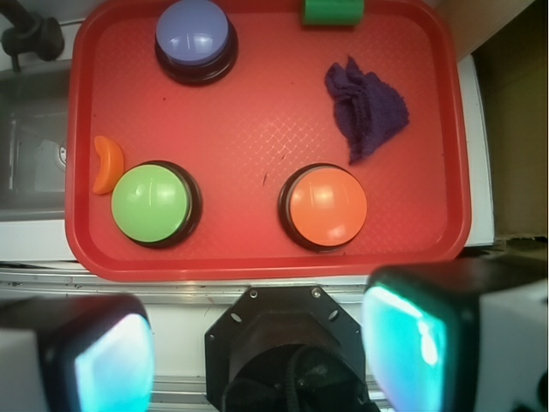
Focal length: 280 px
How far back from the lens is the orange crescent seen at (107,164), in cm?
29.2cm
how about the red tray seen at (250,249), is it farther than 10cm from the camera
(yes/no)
yes
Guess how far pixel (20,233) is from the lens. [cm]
31.0cm
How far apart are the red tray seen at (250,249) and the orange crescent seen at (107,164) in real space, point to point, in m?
0.175m
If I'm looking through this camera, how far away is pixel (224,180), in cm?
30.9cm
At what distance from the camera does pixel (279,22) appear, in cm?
31.9cm
